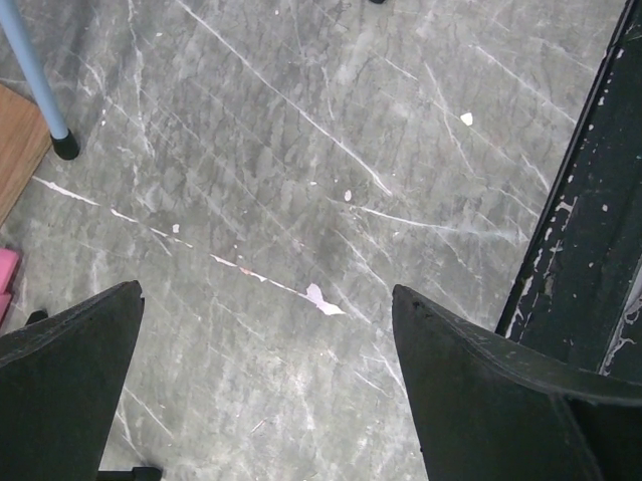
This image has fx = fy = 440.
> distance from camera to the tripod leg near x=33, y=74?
0.289 meters
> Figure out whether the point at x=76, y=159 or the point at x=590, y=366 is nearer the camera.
the point at x=590, y=366
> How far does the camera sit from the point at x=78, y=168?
0.367 meters
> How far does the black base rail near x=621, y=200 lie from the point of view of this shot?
0.319 meters
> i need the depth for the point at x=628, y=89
0.329 meters
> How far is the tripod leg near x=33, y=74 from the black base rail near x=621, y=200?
0.423 meters
